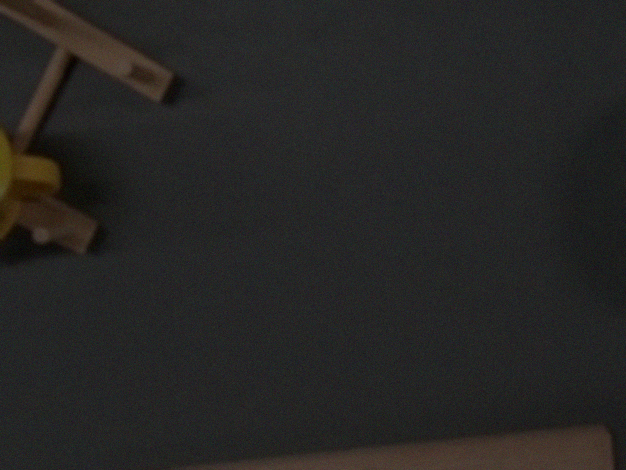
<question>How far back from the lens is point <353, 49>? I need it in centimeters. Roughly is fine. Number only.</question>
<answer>57</answer>
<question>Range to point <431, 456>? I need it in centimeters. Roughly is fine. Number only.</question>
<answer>57</answer>
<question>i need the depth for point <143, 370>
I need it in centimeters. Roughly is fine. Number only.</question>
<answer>60</answer>
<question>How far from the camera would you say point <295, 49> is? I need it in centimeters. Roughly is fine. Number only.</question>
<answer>58</answer>
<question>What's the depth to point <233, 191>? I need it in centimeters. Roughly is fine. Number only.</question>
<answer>59</answer>
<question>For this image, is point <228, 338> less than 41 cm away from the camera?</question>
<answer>no</answer>
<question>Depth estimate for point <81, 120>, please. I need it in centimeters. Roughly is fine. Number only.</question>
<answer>60</answer>
